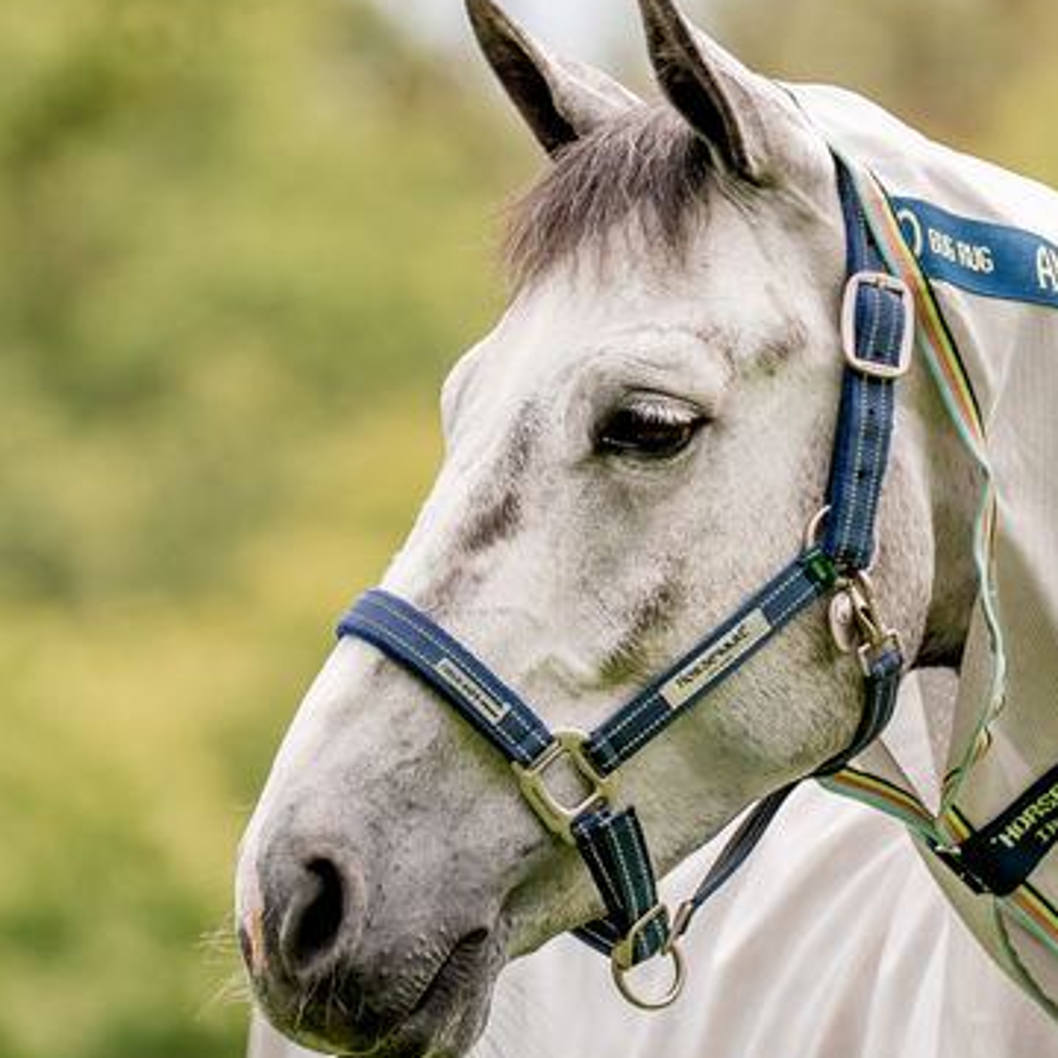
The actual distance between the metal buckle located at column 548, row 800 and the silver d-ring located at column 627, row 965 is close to 12 centimetres.
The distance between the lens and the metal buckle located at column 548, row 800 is 123 centimetres.
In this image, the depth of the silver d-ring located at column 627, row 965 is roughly 129 centimetres.
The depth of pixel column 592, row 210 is 130 centimetres.
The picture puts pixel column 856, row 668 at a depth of 127 centimetres.
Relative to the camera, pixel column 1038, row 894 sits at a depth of 132 centimetres.
